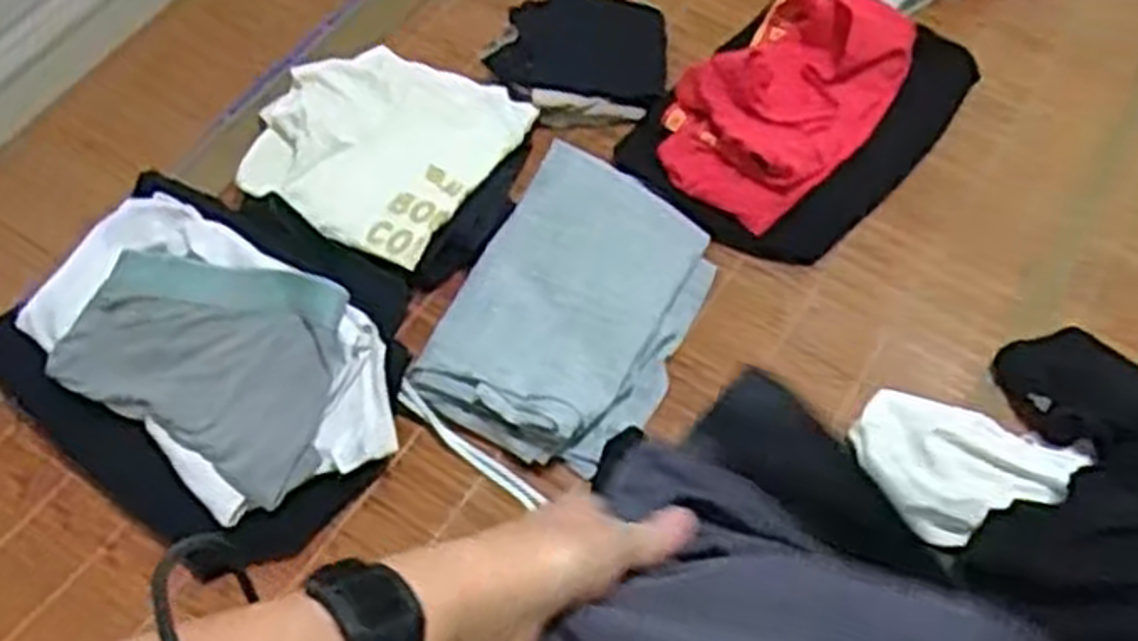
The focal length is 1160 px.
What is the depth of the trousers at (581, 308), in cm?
100.4
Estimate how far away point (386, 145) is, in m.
1.05
